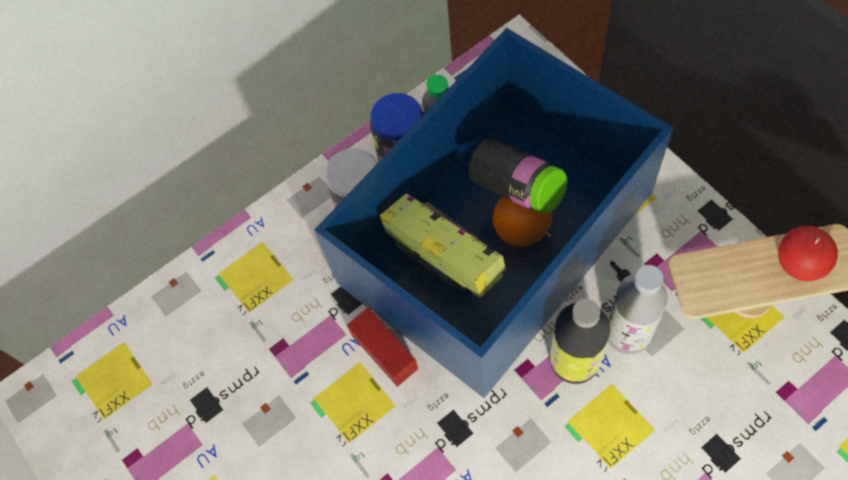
the box located at column 444, row 245 depth (from camera) (mm) = 1108
the bottle located at column 579, row 341 distance from lens (mm) = 1040
the point at column 334, row 360-the point at column 306, row 19 closer to camera = point at column 334, row 360
the jar located at column 517, row 175 depth (mm) = 1135
